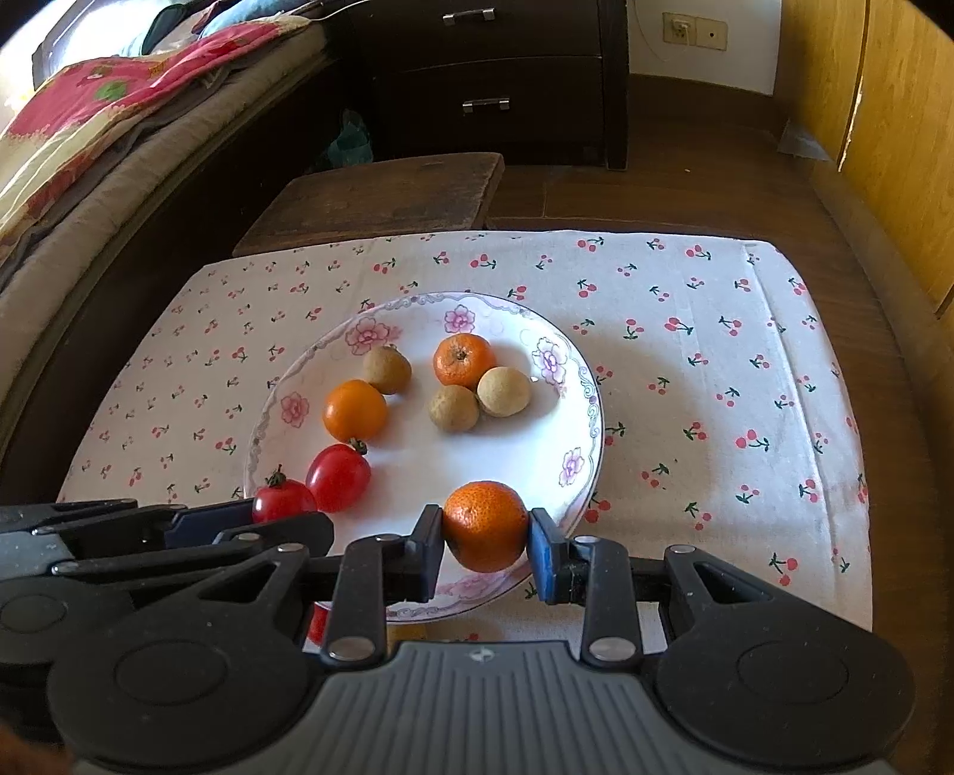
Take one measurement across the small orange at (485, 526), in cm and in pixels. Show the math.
Actual size ≈ 3.0 cm
Edge pixels: (485, 480), (485, 573)
Apparent size = 573 − 480 = 93 px
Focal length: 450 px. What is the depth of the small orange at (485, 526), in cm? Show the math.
Depth = focal length × actual size ÷ apparent size = 450 × 3.0 ÷ 93 = 14.5 cm
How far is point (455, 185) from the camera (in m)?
0.396
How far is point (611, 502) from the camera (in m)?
0.209
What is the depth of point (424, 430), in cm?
24.4
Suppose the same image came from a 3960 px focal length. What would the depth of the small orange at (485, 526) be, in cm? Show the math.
Depth = focal length × actual size ÷ apparent size = 3960 × 3.0 ÷ 93 = 127.7 cm
